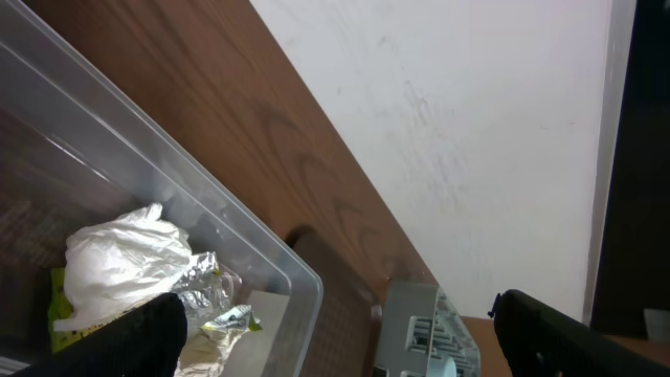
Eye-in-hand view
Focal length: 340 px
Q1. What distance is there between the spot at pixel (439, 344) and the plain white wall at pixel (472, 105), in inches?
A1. Straight line: 21.7 inches.

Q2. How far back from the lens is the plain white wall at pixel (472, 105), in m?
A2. The camera is 0.448 meters from the plain white wall at pixel (472, 105).

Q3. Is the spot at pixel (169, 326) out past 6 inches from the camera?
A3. Nope.

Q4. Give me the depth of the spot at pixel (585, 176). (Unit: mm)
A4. I'd estimate 503 millimeters.

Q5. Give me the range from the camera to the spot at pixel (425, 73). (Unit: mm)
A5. Depth: 427 millimeters.

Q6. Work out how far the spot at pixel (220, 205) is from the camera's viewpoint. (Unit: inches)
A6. Maybe 9.8 inches.

